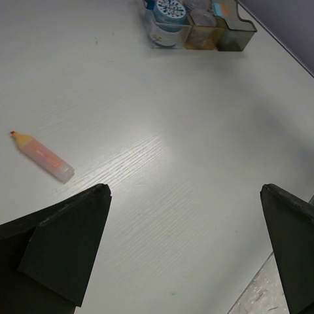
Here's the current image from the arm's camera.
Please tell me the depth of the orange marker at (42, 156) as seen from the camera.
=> Depth: 351 mm.
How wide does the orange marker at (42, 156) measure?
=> Around 25 mm, I'd say.
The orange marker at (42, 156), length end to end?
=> 104 mm end to end.
